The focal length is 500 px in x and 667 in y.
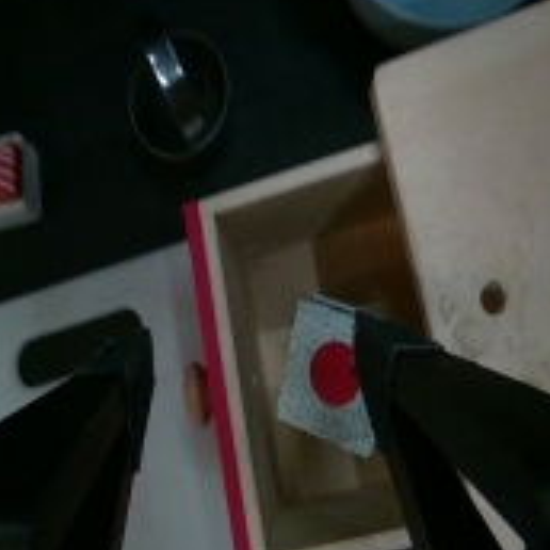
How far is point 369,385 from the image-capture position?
0.447ft

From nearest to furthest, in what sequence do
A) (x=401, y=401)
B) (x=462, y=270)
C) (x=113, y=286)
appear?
(x=401, y=401) < (x=462, y=270) < (x=113, y=286)

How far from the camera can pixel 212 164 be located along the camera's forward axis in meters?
0.35

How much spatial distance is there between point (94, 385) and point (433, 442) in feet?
0.23

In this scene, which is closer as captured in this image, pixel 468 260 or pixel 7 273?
pixel 468 260

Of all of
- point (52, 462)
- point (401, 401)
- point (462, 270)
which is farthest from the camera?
point (462, 270)

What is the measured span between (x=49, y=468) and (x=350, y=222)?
0.793 feet

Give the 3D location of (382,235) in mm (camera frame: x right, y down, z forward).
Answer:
(64, -18, 308)

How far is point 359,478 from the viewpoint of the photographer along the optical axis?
294 mm

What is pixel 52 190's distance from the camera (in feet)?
1.14

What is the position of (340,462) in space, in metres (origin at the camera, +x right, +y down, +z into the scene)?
(0.038, 0.082, 0.297)

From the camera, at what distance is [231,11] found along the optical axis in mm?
359

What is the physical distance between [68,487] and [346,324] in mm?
155

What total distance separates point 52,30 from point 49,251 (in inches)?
4.96

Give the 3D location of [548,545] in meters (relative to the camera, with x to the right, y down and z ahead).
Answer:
(0.039, 0.029, 0.074)

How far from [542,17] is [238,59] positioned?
0.20 m

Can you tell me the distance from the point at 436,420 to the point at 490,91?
14.8 centimetres

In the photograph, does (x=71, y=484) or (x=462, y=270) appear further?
(x=462, y=270)

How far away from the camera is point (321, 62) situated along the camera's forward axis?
0.35 m

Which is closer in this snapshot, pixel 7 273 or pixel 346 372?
pixel 346 372

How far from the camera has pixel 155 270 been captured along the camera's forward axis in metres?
0.34

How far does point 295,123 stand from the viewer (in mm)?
346

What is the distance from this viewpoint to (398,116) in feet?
0.70
